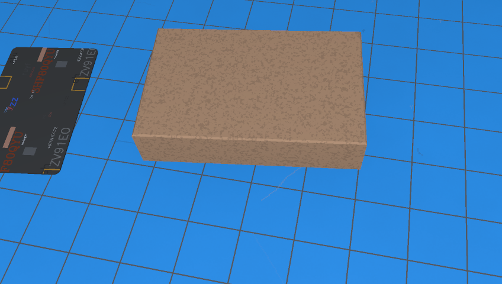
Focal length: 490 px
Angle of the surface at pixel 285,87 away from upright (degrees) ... 90
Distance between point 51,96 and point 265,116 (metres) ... 0.128
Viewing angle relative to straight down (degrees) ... 32
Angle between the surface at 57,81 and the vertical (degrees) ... 90
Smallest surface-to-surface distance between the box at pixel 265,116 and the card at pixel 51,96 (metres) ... 0.042
